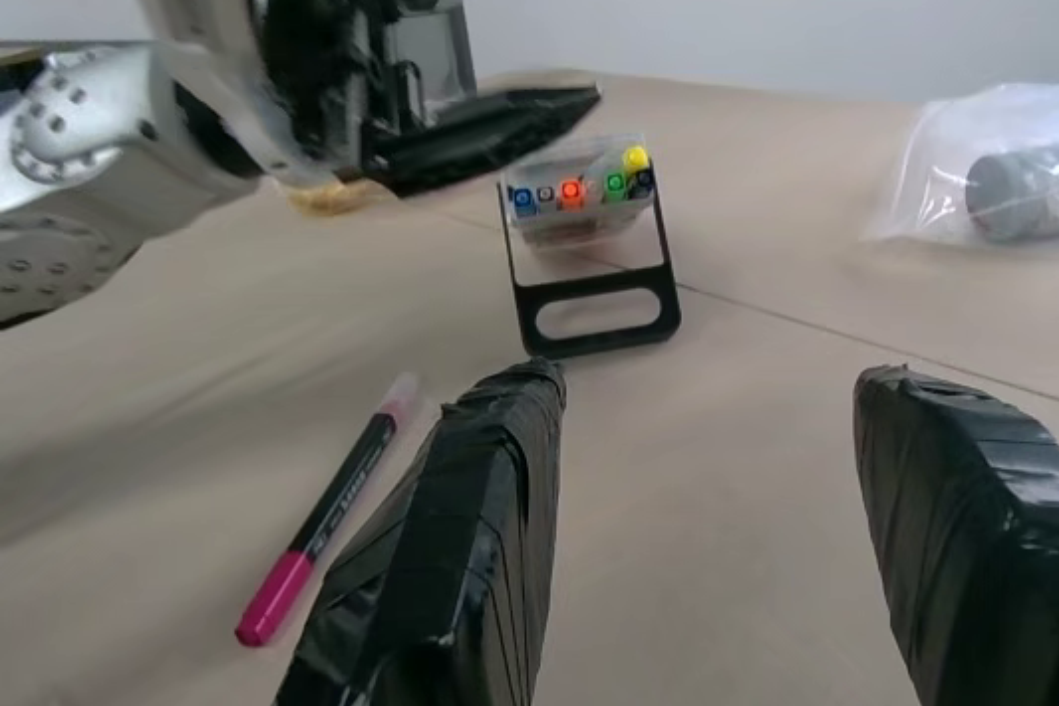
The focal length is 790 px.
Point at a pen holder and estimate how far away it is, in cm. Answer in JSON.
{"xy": [581, 199], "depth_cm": 35.5}
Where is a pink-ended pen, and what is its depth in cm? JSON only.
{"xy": [275, 597], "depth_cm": 25.2}
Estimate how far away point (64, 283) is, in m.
0.288
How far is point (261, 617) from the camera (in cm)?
24.6
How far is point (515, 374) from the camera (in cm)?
9.6
